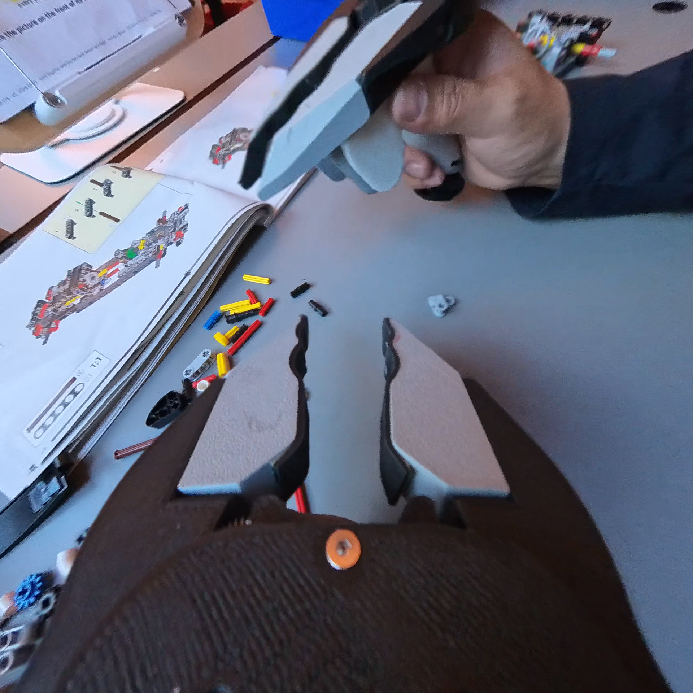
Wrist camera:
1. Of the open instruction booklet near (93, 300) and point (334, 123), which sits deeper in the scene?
open instruction booklet near (93, 300)
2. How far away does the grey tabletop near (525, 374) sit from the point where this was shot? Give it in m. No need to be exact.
0.17
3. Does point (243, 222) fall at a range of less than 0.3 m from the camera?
Yes
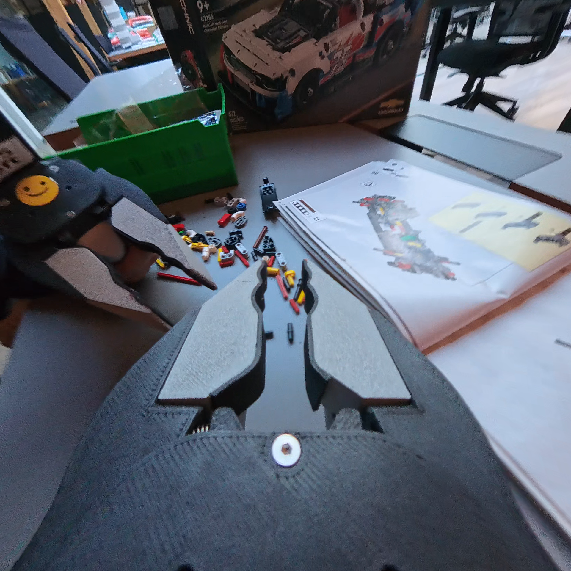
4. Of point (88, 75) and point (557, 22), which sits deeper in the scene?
point (88, 75)
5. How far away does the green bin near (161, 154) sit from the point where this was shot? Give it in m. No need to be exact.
0.34
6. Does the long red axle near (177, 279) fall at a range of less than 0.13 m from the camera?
No
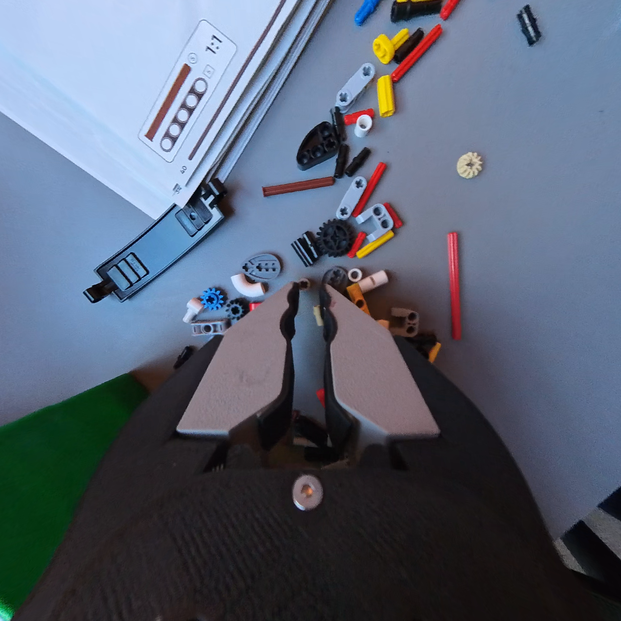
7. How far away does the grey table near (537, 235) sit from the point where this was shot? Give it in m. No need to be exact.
0.15
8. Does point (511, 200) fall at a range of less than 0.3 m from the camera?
Yes
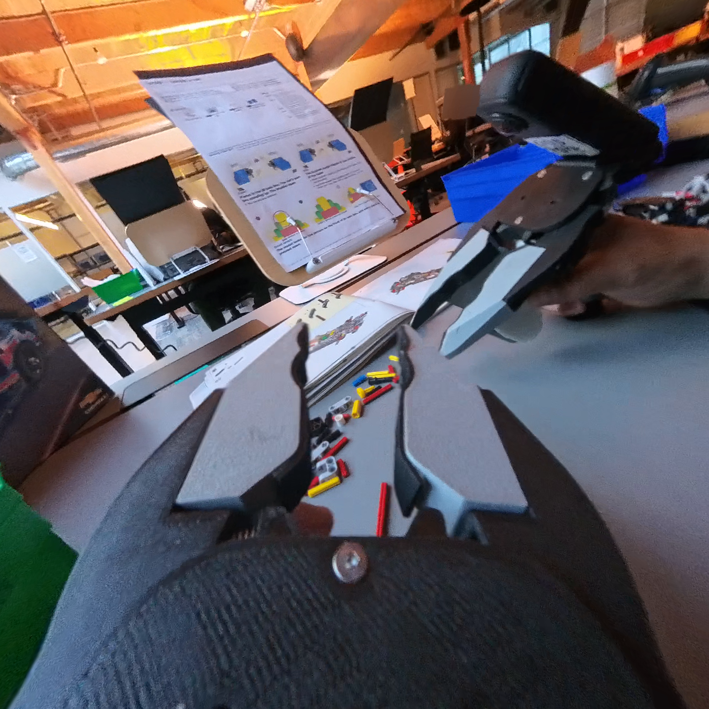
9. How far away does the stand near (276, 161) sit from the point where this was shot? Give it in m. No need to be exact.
0.52
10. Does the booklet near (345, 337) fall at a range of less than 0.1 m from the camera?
No
